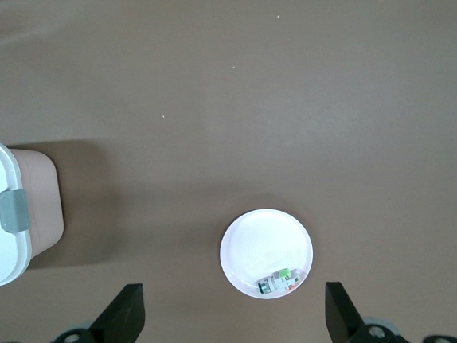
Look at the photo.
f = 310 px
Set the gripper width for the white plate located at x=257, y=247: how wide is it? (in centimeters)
~18.6 centimeters
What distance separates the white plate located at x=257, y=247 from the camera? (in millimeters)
~619 millimeters
